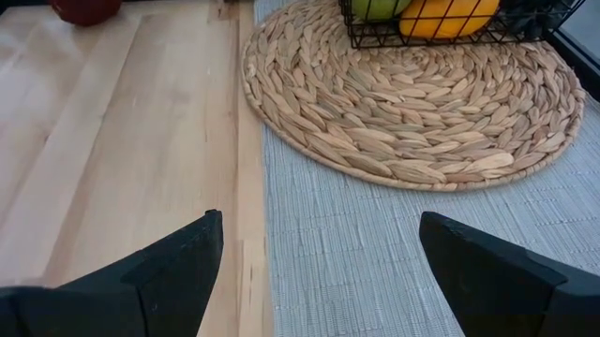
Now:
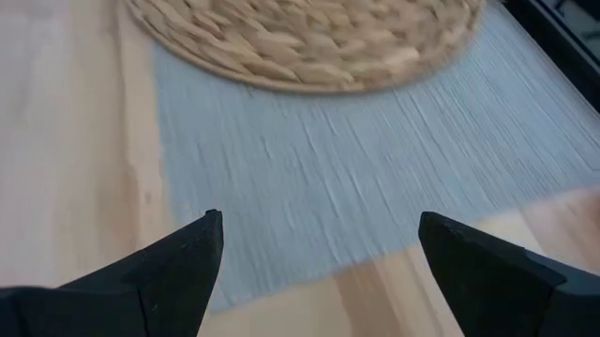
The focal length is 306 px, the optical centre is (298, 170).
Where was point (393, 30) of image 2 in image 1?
[486, 133]
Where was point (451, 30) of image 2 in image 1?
[549, 137]
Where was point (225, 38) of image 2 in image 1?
[328, 131]
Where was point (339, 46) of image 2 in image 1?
[432, 145]
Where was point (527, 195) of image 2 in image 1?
out of view
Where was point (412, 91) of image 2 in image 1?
[505, 194]
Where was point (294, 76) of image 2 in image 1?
[389, 171]
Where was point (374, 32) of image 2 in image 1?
[467, 134]
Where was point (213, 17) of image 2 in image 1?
[318, 110]
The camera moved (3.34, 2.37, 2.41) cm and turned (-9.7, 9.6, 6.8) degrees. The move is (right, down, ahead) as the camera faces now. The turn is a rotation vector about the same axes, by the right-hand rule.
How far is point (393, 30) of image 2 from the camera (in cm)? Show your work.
In image 1: (486, 133)
Lens distortion: small
With the camera's turn undone = (486, 133) rotated by (9.7, -9.6, -6.8) degrees = (419, 66)
Parallax in y = 66 - 30 = 36 px
Pixels from centre = 66 - 170 = -104 px
Depth = (focal length * move down - pixels from centre * move ahead) / parallax = (306 * 2.37 - (-104) * 2.41) / 36 = (725.22 - (-250.64)) / 36 = 975.86 / 36 = 27.1 cm
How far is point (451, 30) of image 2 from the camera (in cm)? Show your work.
In image 1: (549, 137)
Lens distortion: small
With the camera's turn undone = (549, 137) rotated by (9.7, -9.6, -6.8) degrees = (473, 65)
Parallax in y = 65 - 30 = 35 px
Pixels from centre = 65 - 170 = -105 px
Depth = (focal length * move down - pixels from centre * move ahead) / parallax = (306 * 2.37 - (-105) * 2.41) / 35 = (725.22 - (-253.05)) / 35 = 978.27 / 35 = 28.0 cm
